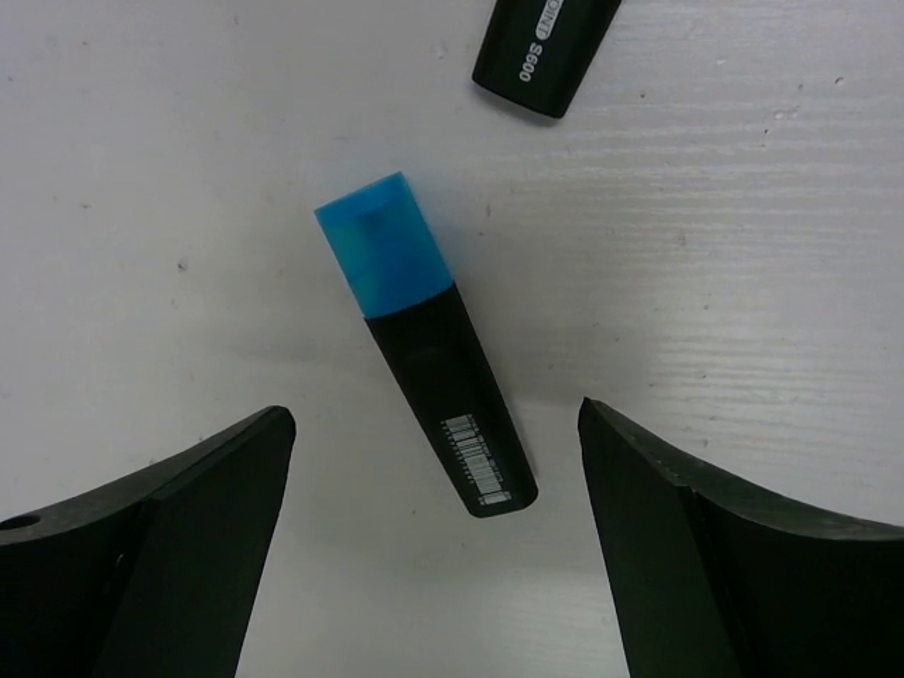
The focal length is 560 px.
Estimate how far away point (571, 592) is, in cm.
19.4
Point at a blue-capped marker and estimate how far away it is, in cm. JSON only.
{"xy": [375, 226], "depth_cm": 14.1}
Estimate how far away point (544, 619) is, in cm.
20.1
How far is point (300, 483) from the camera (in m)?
0.196
